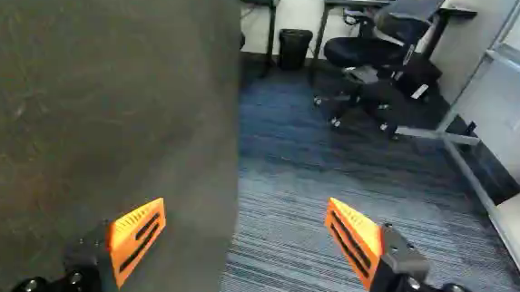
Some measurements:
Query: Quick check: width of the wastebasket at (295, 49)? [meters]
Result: Roughly 0.311 m.
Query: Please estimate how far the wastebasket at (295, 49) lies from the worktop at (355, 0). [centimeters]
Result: The distance is about 74.3 cm.
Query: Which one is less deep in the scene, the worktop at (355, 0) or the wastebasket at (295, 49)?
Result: The worktop is closest.
